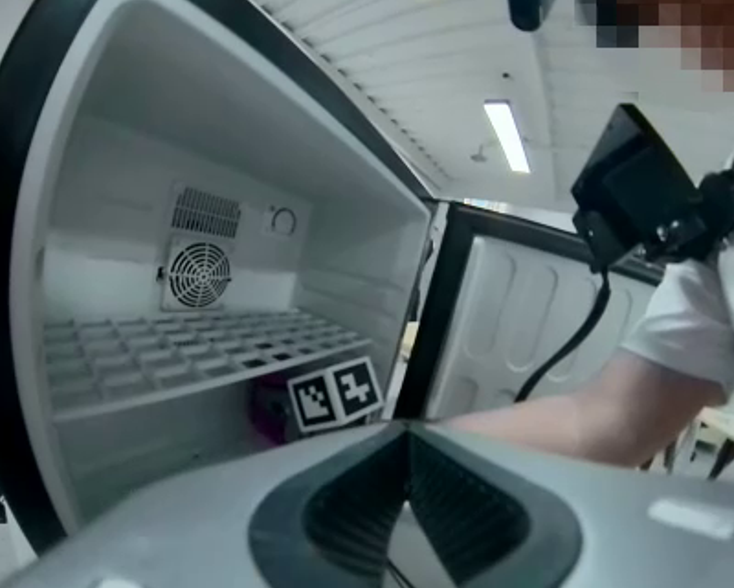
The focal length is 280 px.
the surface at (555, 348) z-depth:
31 cm
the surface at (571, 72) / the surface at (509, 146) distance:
81 cm
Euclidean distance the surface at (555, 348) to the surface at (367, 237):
30 cm
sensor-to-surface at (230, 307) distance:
35 cm
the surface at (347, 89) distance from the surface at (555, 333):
289 cm
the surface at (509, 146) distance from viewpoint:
202 cm
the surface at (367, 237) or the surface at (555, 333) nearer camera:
the surface at (555, 333)
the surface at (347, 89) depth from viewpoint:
231 cm
